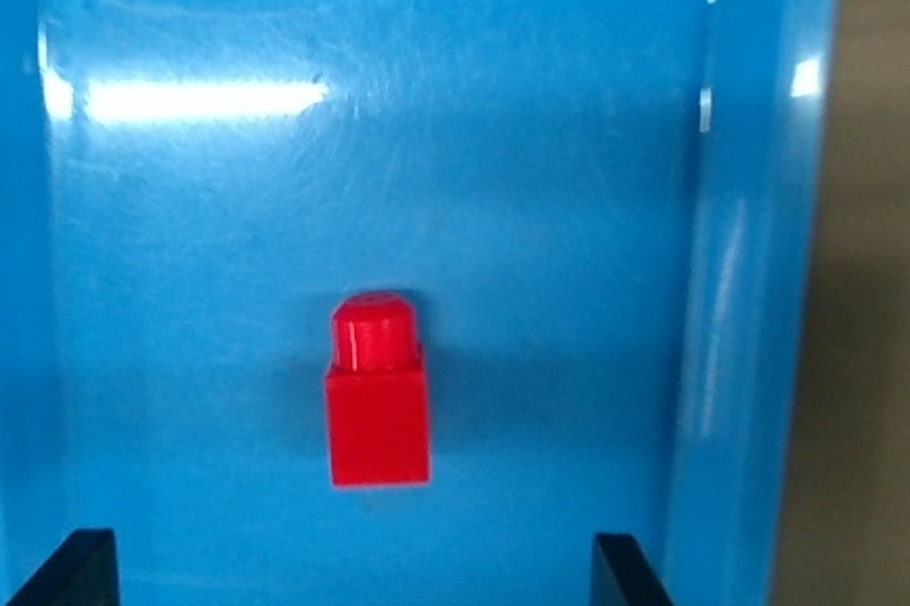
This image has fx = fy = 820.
Q: Is the width of the red block @ (378,376) over 5 cm? Return JSON.
A: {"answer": false}
Q: Which direction must the blue tray @ (246,89) be moved, horizontally, to be centred in the photograph? Return JSON.
A: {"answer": "right"}
Q: On the screen, which way vertically is the red block @ (378,376) from the blue tray @ (246,89)? Up or down? Return JSON.
A: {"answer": "down"}
